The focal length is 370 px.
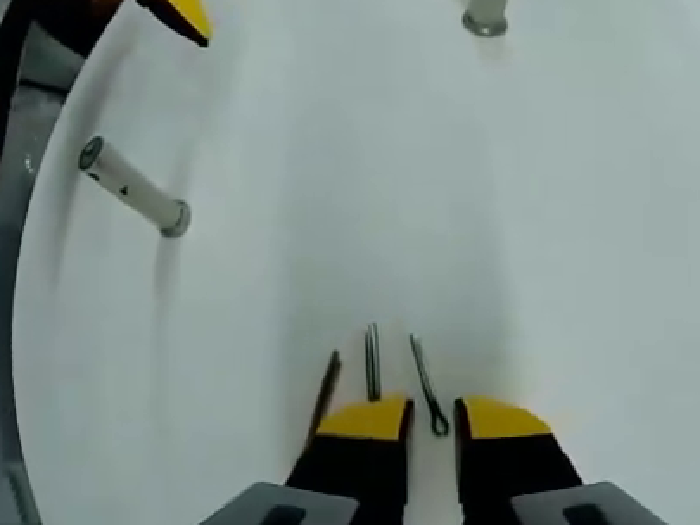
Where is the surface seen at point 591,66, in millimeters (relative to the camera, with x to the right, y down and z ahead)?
(129, -109, 149)

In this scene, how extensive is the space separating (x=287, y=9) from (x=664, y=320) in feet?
0.89

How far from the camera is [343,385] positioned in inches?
5.04

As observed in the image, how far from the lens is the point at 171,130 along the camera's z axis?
178 mm

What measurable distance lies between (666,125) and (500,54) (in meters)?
0.10

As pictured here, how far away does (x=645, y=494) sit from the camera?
0.300ft

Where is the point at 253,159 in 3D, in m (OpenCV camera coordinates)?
(-0.046, -0.046, 0.162)

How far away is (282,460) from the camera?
0.12m

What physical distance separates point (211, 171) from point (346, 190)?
0.07 metres

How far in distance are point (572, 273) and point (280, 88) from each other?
0.16 meters

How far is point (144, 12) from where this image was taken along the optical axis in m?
0.24

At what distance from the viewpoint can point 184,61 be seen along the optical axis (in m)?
0.20

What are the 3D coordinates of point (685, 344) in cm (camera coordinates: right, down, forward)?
(13.9, 3.9, 10.5)

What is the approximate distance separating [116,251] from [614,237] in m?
0.23

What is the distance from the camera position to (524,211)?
0.439ft

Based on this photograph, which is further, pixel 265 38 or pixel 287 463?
pixel 265 38

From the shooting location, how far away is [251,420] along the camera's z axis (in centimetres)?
13.0

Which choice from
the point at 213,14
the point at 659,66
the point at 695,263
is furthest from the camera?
the point at 213,14

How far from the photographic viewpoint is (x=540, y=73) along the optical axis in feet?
0.50

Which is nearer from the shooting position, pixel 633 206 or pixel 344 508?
pixel 344 508

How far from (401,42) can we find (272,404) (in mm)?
184

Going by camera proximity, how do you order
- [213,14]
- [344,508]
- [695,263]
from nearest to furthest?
[344,508] → [695,263] → [213,14]

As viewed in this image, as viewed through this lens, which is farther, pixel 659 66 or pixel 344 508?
pixel 659 66
